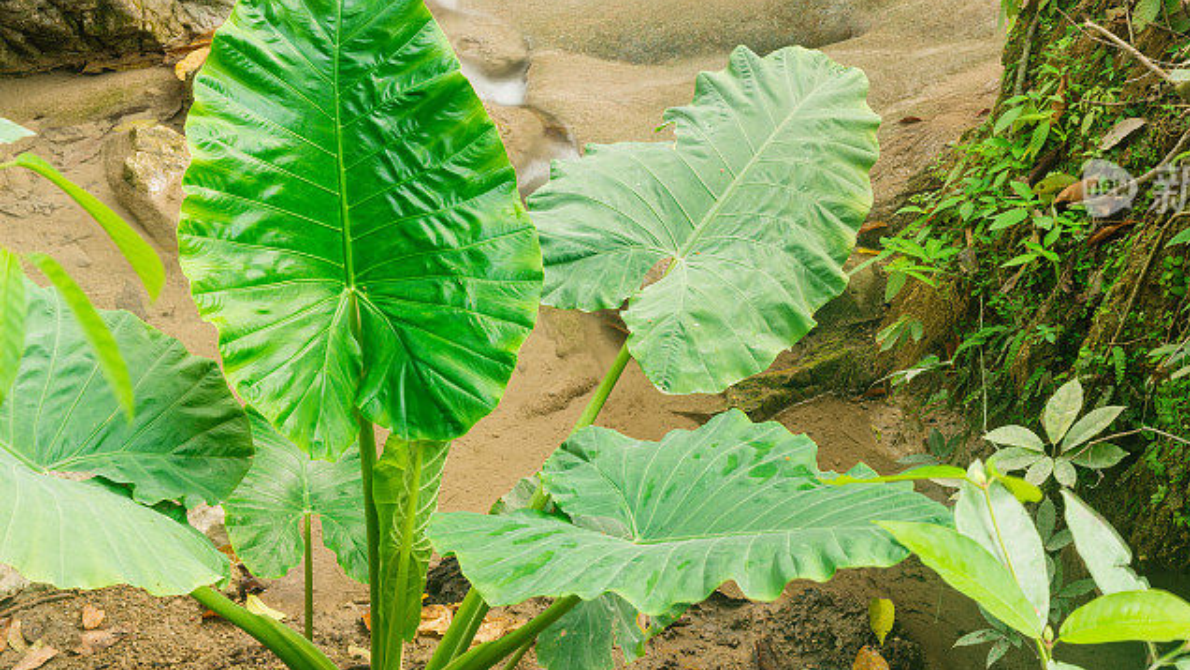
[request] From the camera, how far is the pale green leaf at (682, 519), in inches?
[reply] 64 in
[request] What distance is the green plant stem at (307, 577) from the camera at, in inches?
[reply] 78 in
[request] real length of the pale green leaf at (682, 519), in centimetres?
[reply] 57 cm
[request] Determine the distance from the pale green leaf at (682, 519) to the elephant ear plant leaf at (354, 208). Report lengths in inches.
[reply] 21 in
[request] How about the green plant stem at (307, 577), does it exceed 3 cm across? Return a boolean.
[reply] false
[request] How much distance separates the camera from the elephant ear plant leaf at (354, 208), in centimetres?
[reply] 167 cm
